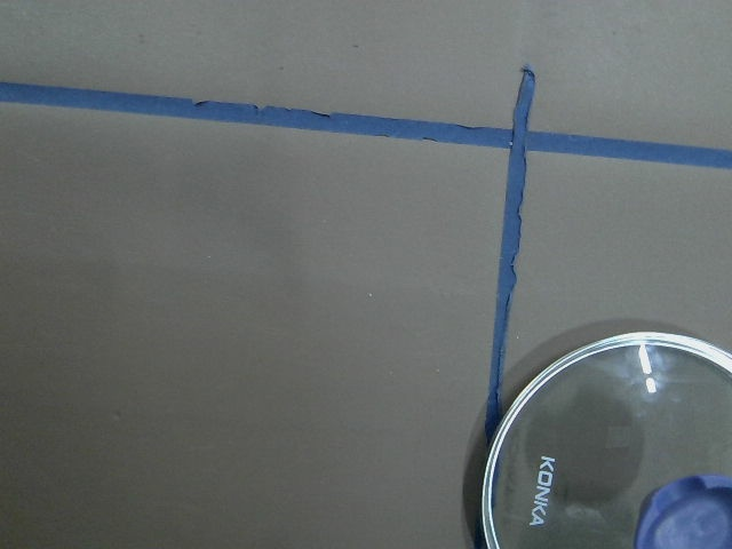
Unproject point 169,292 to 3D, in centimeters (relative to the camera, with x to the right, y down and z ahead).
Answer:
(-10.2, 0.8, 27.6)

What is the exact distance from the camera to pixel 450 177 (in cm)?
27.8

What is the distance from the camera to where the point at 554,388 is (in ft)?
0.922

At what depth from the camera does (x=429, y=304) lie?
28.0 cm

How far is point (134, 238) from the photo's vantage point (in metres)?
0.275

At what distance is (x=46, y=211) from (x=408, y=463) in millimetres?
230

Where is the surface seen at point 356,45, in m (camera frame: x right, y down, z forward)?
(-0.005, -0.120, 0.274)

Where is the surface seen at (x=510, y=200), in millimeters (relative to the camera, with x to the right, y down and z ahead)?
(76, -40, 279)

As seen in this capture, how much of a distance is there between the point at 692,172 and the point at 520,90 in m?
0.101

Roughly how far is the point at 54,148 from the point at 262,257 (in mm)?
120

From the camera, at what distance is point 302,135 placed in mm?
275

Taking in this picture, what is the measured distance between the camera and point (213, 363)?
0.278 metres

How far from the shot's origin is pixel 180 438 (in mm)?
279

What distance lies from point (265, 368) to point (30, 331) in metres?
0.123

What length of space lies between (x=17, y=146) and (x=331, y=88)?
16.4cm

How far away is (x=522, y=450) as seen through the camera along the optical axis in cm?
28.1

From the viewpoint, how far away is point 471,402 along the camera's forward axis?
11.13 inches

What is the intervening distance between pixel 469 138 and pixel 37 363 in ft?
0.830
